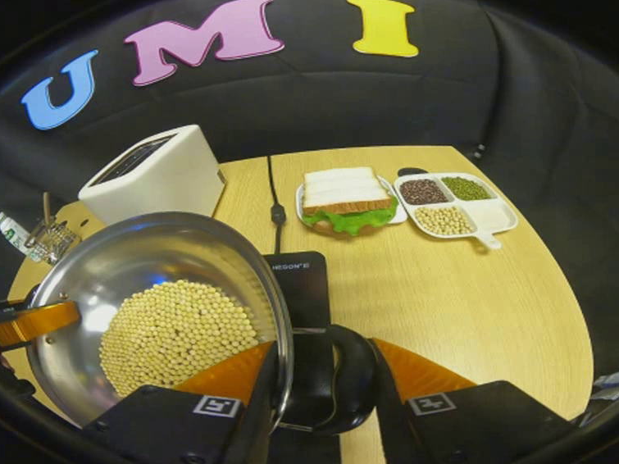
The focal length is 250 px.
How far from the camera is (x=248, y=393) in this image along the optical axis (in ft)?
0.237

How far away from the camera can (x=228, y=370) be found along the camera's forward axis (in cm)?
9.1

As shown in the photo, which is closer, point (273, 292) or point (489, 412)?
point (489, 412)

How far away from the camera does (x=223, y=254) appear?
7.13 inches

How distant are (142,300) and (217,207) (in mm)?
220

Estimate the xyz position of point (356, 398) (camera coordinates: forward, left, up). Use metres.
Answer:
(0.082, -0.020, -0.080)

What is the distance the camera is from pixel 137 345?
0.497 ft

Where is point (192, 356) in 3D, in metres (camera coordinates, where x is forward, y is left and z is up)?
(0.149, 0.092, -0.103)

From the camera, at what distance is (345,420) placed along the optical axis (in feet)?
0.248

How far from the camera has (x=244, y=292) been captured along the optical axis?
182 mm

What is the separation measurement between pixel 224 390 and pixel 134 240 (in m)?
0.187

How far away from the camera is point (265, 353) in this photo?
0.361ft

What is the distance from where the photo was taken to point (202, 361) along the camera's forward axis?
146mm

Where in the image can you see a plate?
(398, 217)

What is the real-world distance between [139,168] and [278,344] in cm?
24.1

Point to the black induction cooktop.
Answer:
[299,291]

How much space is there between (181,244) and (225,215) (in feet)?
0.565

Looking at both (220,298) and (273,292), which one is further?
(220,298)

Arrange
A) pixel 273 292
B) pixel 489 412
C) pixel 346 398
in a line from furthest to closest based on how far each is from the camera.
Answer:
pixel 273 292 → pixel 346 398 → pixel 489 412
